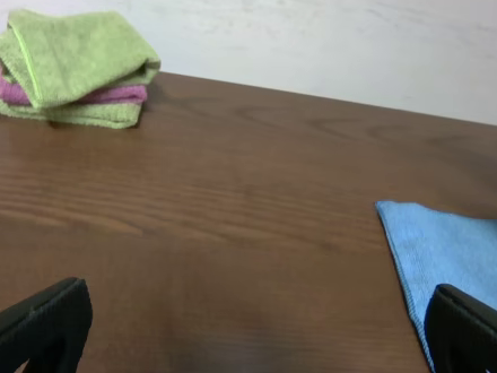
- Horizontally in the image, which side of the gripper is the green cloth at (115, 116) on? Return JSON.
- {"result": "left"}
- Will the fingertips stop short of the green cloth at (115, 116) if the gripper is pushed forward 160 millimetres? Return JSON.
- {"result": true}
